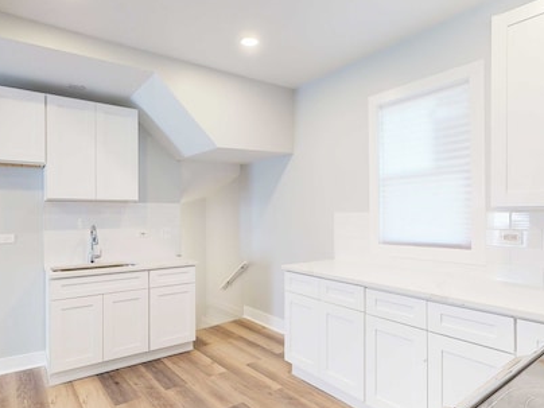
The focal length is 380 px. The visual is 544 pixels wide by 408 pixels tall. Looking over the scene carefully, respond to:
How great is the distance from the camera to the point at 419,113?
2807mm

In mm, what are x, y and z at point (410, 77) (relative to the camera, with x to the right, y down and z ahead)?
(1040, -948, 2835)

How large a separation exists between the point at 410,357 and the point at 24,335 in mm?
3180

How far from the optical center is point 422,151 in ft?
9.15

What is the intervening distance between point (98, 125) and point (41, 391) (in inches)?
85.8

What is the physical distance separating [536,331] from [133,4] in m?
2.77

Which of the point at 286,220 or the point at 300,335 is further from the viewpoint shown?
the point at 286,220

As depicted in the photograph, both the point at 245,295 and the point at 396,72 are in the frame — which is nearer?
the point at 396,72

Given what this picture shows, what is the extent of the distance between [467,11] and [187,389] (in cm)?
329

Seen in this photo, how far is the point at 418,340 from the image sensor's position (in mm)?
2059

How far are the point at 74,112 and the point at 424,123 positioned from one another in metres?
2.88

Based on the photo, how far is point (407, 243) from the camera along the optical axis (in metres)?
2.87

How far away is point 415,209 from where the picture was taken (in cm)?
283

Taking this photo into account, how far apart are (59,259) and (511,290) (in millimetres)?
3532

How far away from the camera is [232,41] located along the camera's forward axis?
2.88 m

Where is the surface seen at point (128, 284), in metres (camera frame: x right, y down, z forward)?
(-1.23, 0.70, 3.27)

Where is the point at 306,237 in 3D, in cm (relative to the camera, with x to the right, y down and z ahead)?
(35, 34, 382)

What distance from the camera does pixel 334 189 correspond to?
137 inches

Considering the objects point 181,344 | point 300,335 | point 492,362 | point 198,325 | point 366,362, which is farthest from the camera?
point 198,325

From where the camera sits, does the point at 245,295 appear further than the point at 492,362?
Yes

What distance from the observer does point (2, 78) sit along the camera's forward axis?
3178 millimetres

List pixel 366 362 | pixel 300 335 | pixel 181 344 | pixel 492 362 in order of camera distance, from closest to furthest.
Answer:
pixel 492 362, pixel 366 362, pixel 300 335, pixel 181 344

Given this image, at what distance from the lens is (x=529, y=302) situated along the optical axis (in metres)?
1.76
